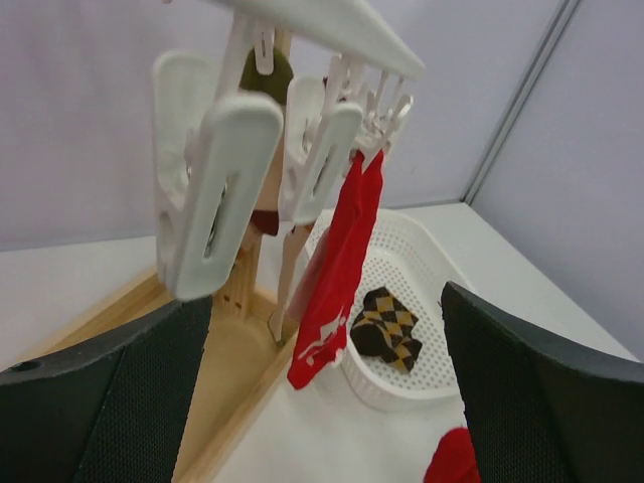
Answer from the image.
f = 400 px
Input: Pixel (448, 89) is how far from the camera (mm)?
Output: about 771 millimeters
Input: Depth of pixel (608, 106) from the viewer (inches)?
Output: about 28.7 inches
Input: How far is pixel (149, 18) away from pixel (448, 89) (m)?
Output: about 0.543 meters
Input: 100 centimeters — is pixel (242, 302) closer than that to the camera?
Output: yep
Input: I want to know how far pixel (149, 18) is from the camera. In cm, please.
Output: about 48.2 centimeters
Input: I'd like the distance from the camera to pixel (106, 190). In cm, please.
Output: about 59.8 centimeters
